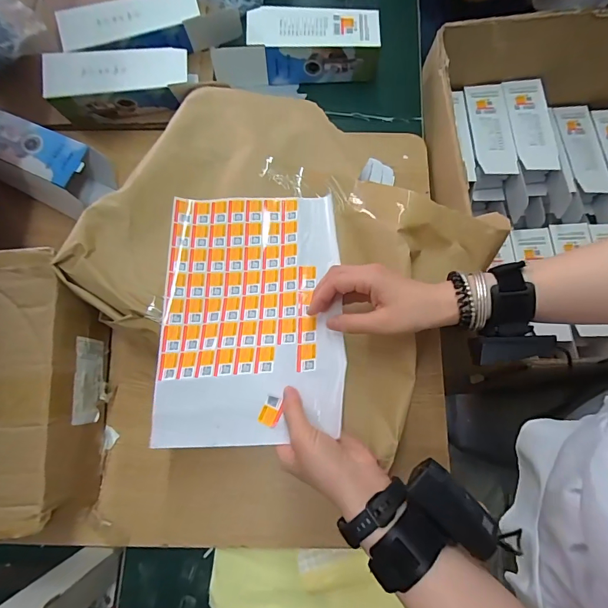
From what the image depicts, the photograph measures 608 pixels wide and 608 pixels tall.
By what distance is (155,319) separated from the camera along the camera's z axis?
0.448 metres

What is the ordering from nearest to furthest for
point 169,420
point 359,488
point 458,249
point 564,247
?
point 359,488 < point 169,420 < point 458,249 < point 564,247

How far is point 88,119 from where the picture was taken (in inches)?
24.24

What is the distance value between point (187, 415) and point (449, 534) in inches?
10.27

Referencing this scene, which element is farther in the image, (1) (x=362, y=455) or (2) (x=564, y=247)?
(2) (x=564, y=247)

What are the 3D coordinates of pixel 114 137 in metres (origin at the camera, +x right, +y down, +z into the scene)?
(-0.311, -0.272, 0.638)

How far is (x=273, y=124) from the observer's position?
52.2 cm

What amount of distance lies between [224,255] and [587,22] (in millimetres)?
677

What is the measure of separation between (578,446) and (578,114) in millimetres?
720

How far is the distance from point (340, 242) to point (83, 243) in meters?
0.295

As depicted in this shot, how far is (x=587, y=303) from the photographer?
0.328 m

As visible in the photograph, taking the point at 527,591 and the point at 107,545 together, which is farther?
the point at 107,545

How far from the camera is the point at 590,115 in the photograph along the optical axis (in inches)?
30.38

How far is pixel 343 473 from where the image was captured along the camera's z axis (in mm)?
314

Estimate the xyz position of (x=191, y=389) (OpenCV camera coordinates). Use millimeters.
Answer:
(-118, 89, 410)

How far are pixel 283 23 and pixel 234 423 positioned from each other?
60.1 centimetres

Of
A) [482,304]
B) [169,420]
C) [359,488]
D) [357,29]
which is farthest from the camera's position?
[357,29]

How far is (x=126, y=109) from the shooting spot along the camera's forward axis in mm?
605

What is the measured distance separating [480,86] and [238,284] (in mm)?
612

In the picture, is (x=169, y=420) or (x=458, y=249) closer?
(x=169, y=420)

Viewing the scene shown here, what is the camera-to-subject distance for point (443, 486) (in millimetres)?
290

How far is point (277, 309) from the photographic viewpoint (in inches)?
17.09

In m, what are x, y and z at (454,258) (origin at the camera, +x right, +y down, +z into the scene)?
(0.173, -0.052, 0.450)
